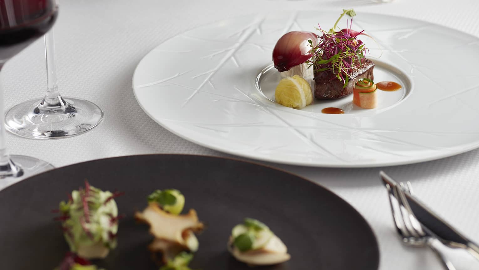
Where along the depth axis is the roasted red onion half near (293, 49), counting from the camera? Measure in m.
0.699
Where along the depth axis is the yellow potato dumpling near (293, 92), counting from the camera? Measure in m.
0.646
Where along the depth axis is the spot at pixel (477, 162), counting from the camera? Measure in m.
0.570
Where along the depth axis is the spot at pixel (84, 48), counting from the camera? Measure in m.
0.775
